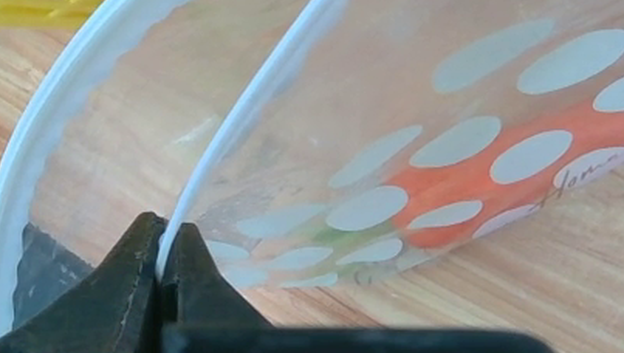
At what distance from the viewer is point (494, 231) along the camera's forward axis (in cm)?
34.9

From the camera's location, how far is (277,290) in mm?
378

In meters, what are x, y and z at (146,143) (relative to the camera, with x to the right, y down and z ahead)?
(-0.102, -0.020, 0.396)

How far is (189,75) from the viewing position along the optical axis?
38.7 centimetres

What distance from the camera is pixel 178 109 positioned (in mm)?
389

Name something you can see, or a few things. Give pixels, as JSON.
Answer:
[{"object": "orange carrot", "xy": [534, 154]}]

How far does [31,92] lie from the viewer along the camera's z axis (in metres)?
0.416

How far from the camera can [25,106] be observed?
41.8 centimetres

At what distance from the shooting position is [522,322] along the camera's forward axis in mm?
348

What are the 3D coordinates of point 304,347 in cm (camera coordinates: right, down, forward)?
(-0.1, 0.9, 3.4)

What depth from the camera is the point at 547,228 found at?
343 mm
